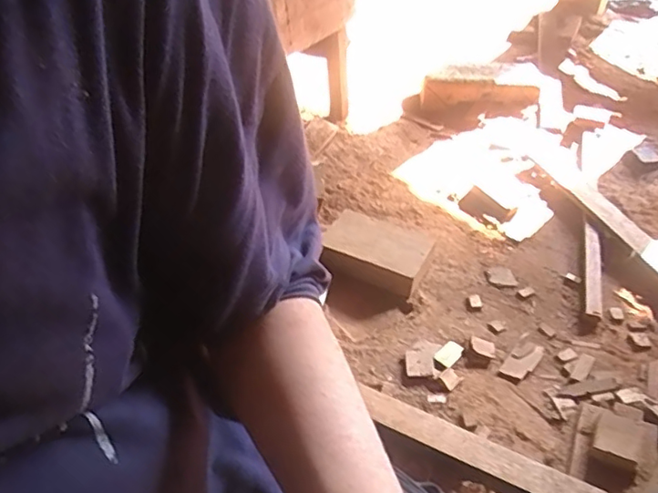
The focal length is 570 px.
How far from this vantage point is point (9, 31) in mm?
185

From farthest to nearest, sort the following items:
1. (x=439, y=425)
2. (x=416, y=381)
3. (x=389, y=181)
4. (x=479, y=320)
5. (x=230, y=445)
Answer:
(x=389, y=181) > (x=479, y=320) > (x=416, y=381) > (x=439, y=425) > (x=230, y=445)

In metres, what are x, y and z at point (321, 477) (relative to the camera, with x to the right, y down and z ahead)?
(-0.004, 0.121, 0.289)

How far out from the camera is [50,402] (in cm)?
24.6

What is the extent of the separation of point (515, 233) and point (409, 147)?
372mm

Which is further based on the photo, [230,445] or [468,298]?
[468,298]

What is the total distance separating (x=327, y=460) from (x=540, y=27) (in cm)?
170.6

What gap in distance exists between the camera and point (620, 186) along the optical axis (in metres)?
1.155

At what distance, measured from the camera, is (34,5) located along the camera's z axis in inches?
7.42

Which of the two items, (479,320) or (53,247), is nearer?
(53,247)

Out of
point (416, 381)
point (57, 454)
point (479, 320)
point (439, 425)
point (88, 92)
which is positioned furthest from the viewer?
point (479, 320)

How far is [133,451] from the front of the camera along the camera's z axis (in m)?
0.318

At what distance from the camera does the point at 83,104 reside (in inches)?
8.05

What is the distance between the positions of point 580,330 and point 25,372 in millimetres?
815

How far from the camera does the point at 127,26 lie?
212 mm

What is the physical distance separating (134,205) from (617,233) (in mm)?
955

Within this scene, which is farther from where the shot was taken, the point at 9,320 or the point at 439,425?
the point at 439,425

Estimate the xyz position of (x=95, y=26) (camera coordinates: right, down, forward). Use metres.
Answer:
(-0.080, -0.075, 0.203)

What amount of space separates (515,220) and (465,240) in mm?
112

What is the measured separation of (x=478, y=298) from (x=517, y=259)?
0.137 metres

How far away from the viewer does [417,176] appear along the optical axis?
3.894 feet

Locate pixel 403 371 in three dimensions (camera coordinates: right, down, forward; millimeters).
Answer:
(107, 179, 800)

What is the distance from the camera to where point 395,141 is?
131.6 centimetres
